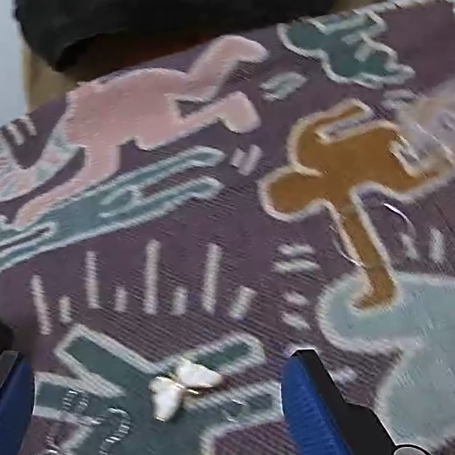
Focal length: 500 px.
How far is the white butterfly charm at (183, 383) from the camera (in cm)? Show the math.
Physical size ≈ 3.5 cm
Edges: (153, 405), (206, 367)
Size in the image = √((206 - 153)² + (405 - 367)²) = 65 px
Depth = focal length × physical size / size in the image = 500 × 3.5 / 65 = 26.9 cm
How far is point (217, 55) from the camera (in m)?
0.454
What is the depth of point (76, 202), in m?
0.422
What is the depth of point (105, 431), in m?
0.263
